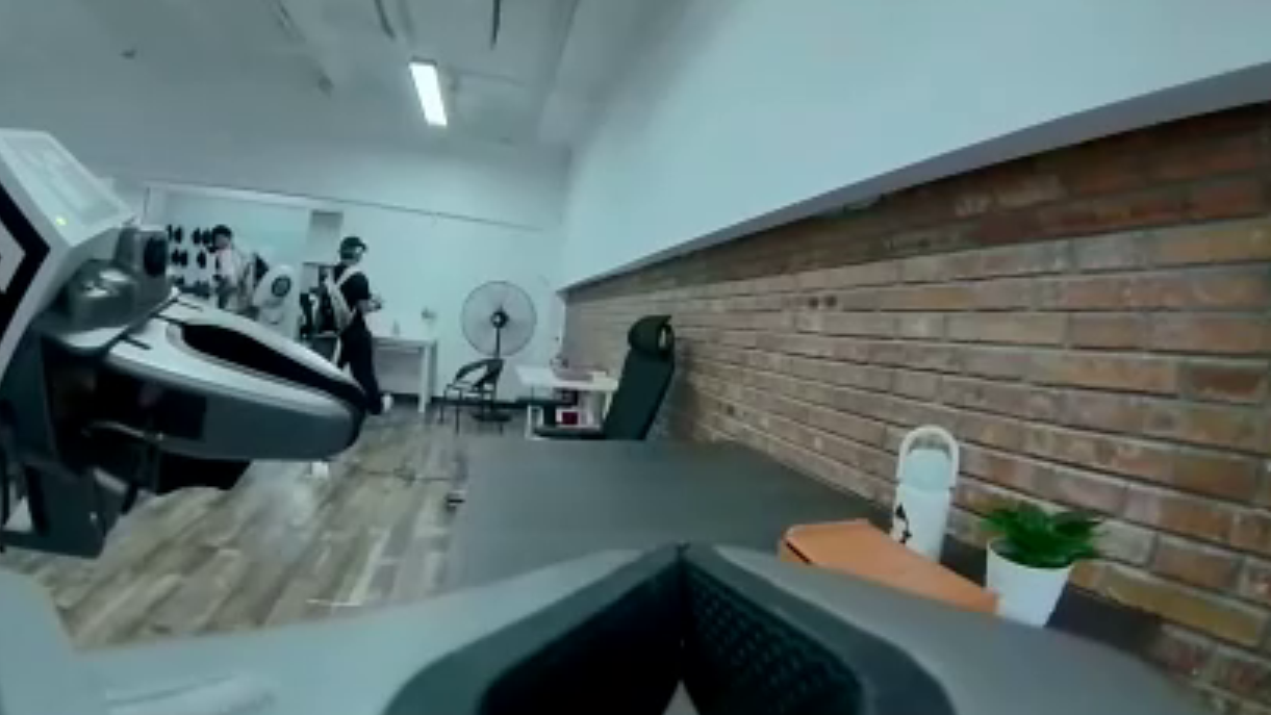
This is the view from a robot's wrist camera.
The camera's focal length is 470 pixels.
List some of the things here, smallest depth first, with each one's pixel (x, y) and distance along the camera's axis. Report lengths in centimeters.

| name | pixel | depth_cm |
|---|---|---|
| green potted plant | [1035, 547] | 45.6 |
| orange box | [854, 547] | 57.4 |
| black office chair | [647, 376] | 191.5 |
| white desk | [598, 388] | 258.9 |
| black office chair | [473, 388] | 450.0 |
| standing fan | [498, 320] | 479.8 |

